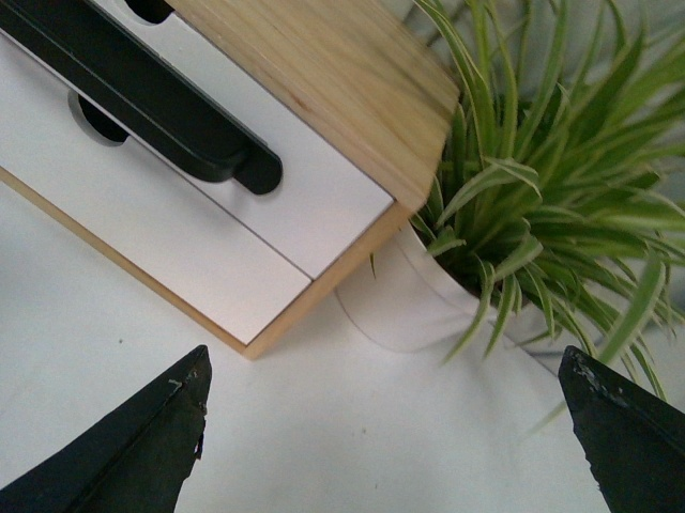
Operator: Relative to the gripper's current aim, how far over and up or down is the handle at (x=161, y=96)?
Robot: left by 9.9 centimeters, then up by 3.5 centimeters
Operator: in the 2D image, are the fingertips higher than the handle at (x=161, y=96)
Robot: no
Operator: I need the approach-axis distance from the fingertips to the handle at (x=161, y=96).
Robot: about 14.8 centimeters
